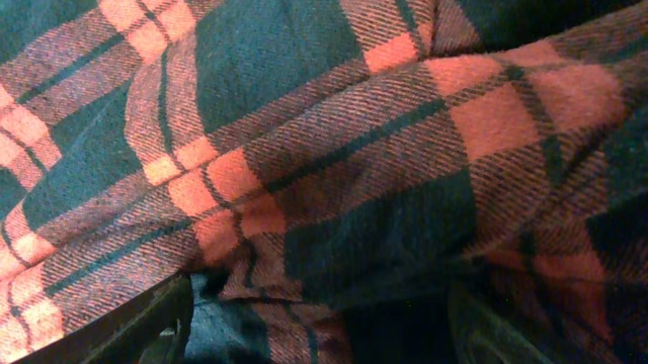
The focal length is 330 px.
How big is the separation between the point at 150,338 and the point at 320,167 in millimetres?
54

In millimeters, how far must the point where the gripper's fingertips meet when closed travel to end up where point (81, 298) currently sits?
75

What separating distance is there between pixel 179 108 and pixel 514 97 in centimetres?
8.5

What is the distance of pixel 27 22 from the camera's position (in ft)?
0.391

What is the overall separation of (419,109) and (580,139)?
1.19 inches

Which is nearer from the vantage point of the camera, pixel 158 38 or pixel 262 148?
pixel 262 148

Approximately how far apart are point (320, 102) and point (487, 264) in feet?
0.180

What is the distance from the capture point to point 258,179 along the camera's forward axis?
8.0 centimetres

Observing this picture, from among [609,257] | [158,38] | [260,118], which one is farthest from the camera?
[158,38]

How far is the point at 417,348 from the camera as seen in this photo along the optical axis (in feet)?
0.285

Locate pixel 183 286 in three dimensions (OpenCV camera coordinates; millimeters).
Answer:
(-37, 29, 88)

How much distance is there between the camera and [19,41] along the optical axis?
0.120m

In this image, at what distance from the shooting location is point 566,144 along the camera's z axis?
62 millimetres

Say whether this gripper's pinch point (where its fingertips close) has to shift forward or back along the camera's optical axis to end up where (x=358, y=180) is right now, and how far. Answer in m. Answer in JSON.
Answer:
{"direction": "back", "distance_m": 0.020}

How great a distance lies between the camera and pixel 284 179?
80mm

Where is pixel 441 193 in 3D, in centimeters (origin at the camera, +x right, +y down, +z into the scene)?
(2.5, 0.3, 6.9)

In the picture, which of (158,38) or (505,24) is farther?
(158,38)

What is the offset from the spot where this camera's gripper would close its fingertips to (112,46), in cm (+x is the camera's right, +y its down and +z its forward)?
(-7.2, -8.2, 1.9)

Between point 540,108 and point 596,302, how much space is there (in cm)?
4.0

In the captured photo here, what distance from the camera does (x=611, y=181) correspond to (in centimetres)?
5.9

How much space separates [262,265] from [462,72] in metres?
0.065

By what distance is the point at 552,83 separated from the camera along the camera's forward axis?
0.210 ft

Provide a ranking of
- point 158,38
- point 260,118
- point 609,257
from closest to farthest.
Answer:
point 609,257 < point 260,118 < point 158,38

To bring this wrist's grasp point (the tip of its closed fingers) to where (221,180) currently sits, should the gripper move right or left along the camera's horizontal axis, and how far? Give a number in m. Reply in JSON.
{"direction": "left", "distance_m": 0.025}

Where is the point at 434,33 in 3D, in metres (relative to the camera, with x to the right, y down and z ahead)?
(0.028, -0.036, 0.081)

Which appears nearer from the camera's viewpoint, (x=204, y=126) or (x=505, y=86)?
(x=505, y=86)

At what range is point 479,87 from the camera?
0.068 meters
